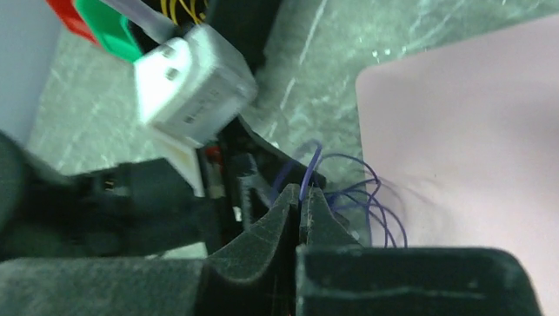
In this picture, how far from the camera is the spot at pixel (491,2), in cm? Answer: 24.3 cm.
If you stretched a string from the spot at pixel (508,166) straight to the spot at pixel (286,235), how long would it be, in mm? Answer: 198 mm.
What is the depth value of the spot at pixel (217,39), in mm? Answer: 172 mm.
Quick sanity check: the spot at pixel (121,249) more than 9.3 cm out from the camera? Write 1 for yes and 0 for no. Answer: 1
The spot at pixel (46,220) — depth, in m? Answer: 0.160 m.
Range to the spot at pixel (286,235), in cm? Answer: 9.4 cm.
